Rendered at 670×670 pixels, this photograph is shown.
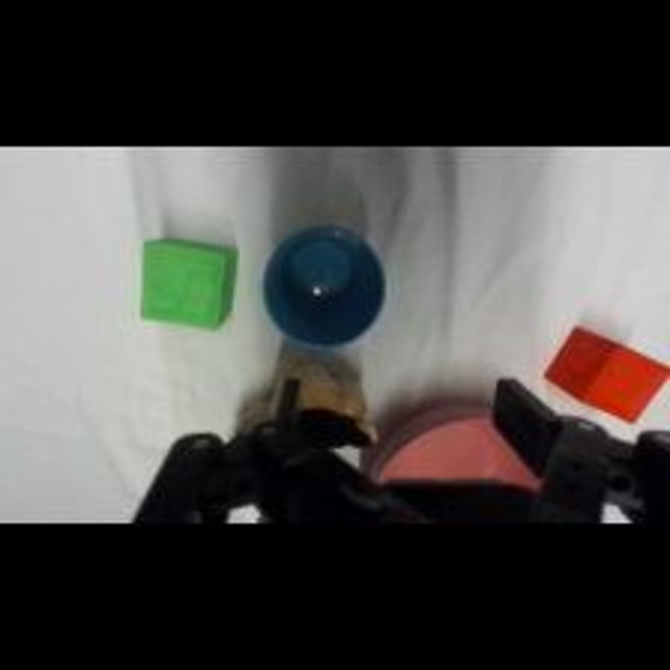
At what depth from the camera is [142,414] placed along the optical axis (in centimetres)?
34.2

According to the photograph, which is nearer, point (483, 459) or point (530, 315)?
point (530, 315)

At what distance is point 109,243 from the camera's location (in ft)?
0.98

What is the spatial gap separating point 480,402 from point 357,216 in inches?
8.40

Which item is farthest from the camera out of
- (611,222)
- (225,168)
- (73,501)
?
(73,501)

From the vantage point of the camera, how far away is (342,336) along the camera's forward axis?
0.26m

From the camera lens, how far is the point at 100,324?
316 mm

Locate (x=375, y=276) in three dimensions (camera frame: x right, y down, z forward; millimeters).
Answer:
(27, -44, 253)

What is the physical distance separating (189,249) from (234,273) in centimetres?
5.2

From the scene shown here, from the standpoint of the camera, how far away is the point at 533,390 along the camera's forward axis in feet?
1.17

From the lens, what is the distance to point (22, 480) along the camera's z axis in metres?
0.35

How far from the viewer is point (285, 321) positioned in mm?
259

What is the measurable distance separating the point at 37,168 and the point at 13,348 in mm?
154

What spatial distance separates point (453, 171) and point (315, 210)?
117mm

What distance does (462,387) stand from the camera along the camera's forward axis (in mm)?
351

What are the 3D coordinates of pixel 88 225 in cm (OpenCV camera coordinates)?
(-20.1, -9.2, 29.3)

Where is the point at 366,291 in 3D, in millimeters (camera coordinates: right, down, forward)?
(23, -36, 273)

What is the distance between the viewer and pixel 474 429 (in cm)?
35.8

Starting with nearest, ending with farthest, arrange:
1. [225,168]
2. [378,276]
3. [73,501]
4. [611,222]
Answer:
1. [378,276]
2. [225,168]
3. [611,222]
4. [73,501]

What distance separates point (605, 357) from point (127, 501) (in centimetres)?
46.4

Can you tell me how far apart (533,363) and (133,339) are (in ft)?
1.22

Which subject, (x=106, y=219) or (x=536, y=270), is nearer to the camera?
(x=106, y=219)

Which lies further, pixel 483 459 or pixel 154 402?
pixel 483 459
